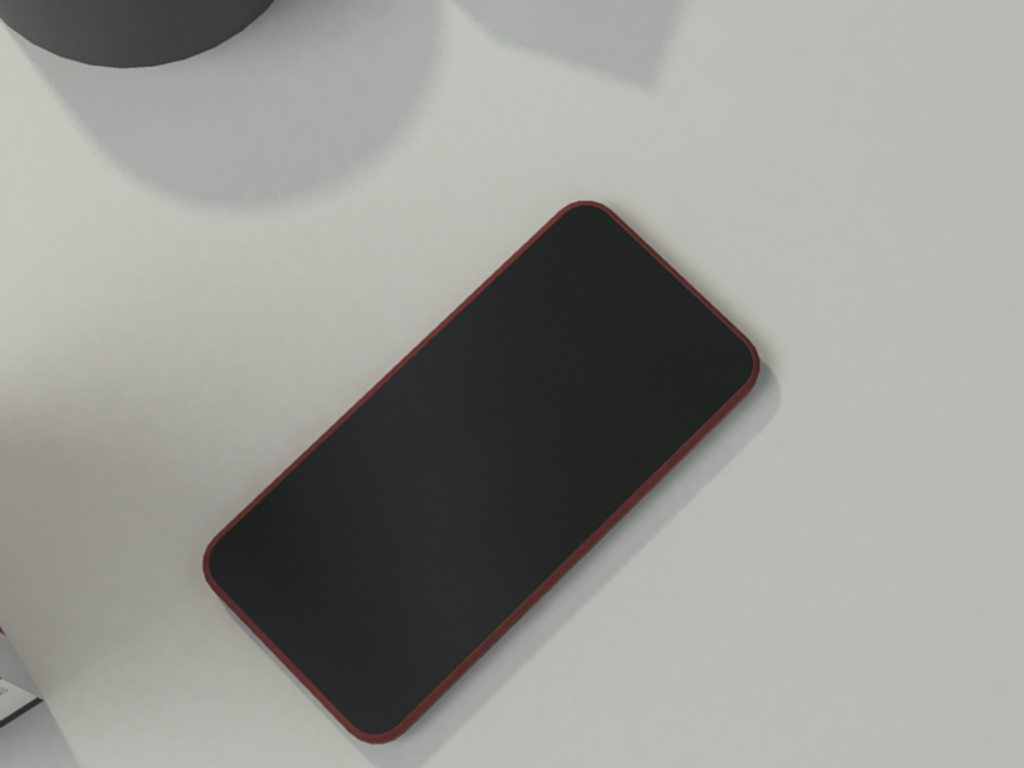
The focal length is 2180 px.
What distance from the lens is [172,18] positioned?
2.014ft

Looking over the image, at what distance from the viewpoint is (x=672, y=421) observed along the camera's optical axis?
601mm

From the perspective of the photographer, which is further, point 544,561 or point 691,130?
point 691,130

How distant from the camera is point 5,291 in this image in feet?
2.05

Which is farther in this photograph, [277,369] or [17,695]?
[277,369]

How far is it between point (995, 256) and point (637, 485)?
12.4 centimetres

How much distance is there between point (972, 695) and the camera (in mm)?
589

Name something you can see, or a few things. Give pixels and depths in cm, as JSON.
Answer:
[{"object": "phone", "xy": [480, 470], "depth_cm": 59.9}]

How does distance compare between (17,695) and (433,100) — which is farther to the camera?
(433,100)

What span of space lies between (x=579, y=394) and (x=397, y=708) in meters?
0.10

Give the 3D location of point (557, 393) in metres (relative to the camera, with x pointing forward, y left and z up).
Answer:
(0.604, -0.013, -0.003)

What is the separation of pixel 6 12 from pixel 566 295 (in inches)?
7.17

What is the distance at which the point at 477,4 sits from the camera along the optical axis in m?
0.64

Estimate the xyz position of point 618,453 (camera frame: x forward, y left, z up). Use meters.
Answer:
(0.599, -0.029, -0.019)

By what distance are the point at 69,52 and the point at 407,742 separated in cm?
22.3

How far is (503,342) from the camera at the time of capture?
0.61 meters

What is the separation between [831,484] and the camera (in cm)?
60.4

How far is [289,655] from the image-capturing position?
0.59 meters
